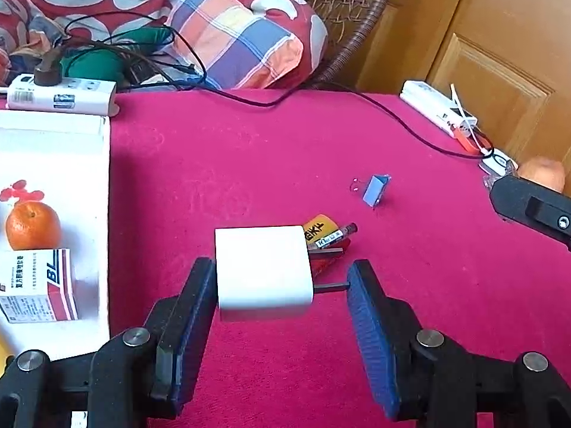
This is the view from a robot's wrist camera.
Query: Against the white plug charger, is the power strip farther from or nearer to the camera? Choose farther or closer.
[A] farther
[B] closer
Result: [A]
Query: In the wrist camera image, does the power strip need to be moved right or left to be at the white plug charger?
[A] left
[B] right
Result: [B]
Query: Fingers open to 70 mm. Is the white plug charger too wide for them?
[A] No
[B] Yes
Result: [A]
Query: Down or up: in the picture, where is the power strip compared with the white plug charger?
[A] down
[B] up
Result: [B]
